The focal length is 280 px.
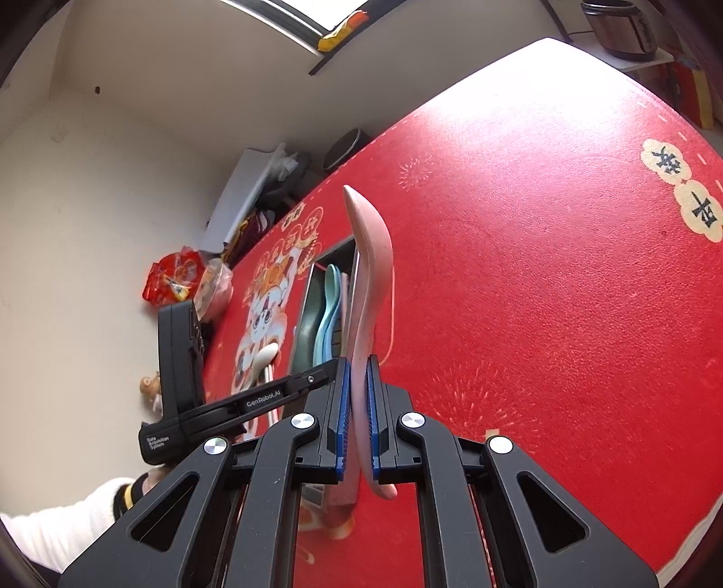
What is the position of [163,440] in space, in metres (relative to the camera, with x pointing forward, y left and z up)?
(0.127, 0.120, -0.087)

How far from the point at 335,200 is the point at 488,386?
1.422 feet

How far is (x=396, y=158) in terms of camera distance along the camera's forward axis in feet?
1.305

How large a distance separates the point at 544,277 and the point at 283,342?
36.3cm

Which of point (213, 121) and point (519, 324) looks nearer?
point (519, 324)

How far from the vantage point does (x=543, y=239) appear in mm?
178

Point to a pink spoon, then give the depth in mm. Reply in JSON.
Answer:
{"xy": [373, 272], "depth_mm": 112}

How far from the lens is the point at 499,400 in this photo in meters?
0.161

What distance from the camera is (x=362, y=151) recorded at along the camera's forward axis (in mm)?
513

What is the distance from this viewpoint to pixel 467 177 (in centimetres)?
26.7

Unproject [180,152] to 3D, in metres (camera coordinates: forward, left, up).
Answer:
(1.159, 0.979, 0.823)

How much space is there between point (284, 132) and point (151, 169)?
0.723m

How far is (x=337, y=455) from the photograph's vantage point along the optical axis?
0.070 m

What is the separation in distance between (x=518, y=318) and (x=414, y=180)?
0.788ft

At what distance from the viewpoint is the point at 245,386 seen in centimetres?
46.8

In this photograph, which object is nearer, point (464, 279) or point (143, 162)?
point (464, 279)

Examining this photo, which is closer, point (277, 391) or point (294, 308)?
point (277, 391)

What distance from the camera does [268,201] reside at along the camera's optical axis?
3.716ft
